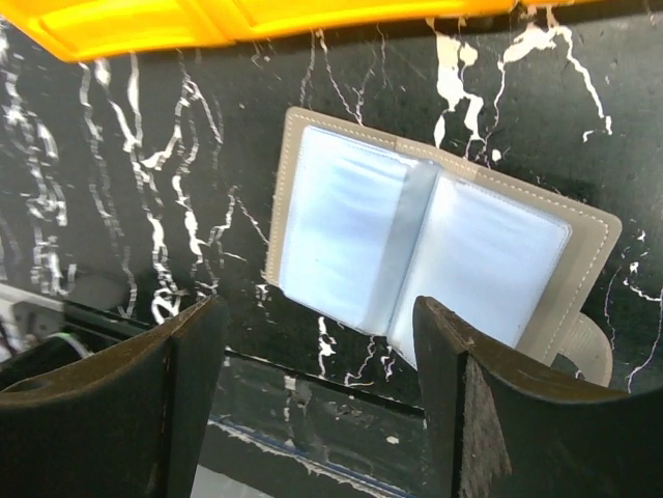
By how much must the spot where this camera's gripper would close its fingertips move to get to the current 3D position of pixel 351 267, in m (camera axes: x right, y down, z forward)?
(0.015, -0.010, 0.079)

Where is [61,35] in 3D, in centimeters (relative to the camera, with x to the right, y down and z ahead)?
(-13.9, -11.0, 23.4)

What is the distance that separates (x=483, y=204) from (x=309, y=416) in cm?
19.4

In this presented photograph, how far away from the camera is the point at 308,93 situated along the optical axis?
225mm

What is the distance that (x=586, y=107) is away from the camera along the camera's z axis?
0.566 ft

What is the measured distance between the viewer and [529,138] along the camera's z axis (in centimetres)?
18.5

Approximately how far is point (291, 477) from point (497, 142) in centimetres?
27.2

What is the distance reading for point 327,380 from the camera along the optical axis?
28.1 centimetres

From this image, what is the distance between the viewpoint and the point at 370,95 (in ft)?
0.693

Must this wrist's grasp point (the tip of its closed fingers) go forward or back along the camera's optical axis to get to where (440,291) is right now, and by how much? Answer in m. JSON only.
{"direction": "forward", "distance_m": 0.055}

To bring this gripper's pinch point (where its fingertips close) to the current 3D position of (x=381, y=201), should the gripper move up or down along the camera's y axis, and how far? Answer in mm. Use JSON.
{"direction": "up", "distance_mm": 41}

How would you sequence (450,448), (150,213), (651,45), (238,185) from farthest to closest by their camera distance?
(150,213), (238,185), (651,45), (450,448)

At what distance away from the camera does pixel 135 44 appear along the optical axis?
0.735 ft

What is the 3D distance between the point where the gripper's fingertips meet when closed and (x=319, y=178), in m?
0.090

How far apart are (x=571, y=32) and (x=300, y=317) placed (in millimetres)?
197

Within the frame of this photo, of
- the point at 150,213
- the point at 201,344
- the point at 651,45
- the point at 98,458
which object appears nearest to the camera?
the point at 98,458

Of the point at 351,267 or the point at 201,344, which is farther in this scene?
the point at 351,267

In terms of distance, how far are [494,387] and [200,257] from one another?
9.90 inches

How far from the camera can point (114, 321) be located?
37.0cm

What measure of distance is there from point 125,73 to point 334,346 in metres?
0.209

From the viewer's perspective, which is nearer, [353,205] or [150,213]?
[353,205]

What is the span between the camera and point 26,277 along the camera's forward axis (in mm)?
414

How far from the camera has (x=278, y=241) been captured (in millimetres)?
261

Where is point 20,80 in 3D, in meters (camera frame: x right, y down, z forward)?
(-0.224, -0.121, 0.326)

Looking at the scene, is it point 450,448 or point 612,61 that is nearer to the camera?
point 450,448

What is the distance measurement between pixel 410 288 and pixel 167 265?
182mm

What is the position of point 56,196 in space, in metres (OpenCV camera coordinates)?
(-0.213, -0.041, 0.351)
